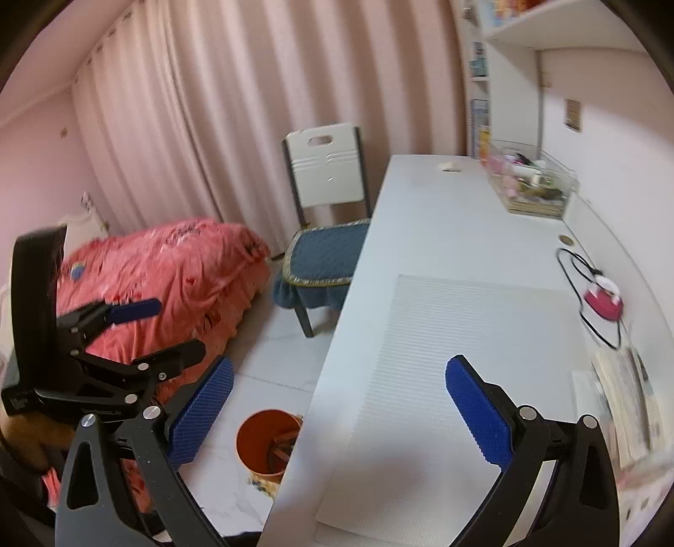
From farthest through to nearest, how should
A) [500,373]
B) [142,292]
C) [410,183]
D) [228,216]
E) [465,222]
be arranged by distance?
1. [228,216]
2. [142,292]
3. [410,183]
4. [465,222]
5. [500,373]

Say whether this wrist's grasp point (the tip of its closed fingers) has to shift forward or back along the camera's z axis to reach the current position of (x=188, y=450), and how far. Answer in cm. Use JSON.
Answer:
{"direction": "back", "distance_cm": 6.3}

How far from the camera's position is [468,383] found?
0.288ft

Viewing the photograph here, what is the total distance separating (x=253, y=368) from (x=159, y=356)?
1171mm

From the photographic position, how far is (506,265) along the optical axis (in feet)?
1.42

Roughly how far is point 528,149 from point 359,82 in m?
0.80

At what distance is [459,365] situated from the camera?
9.8 cm

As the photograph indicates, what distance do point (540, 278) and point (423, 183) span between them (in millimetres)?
512

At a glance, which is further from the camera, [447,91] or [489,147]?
[447,91]

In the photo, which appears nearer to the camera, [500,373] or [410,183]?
[500,373]

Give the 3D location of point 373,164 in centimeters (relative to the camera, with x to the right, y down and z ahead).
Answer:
(19.5, -62.6, 123.3)

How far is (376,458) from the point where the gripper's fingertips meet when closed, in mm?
202

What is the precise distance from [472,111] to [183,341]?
1543 mm

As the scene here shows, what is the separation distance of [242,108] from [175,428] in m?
1.57

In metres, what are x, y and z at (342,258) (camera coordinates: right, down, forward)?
(0.028, -0.111, 1.045)

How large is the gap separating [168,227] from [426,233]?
5.107 feet

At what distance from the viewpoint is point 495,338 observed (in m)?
0.33

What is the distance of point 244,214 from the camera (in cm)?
162.1

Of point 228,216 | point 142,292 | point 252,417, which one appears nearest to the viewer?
point 252,417

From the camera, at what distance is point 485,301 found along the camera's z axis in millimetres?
381

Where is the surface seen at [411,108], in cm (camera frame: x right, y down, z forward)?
(35.6, -83.0, 97.5)

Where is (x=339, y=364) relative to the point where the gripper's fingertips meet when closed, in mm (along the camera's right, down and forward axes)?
(5, 74, 225)

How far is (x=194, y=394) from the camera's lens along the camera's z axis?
80 millimetres

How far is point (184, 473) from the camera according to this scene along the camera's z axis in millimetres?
789

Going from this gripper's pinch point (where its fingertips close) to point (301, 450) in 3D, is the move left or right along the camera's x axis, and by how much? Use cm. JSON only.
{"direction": "left", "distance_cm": 4.2}

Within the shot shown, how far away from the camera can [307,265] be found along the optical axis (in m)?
1.05

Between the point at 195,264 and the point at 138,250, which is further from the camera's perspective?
the point at 138,250
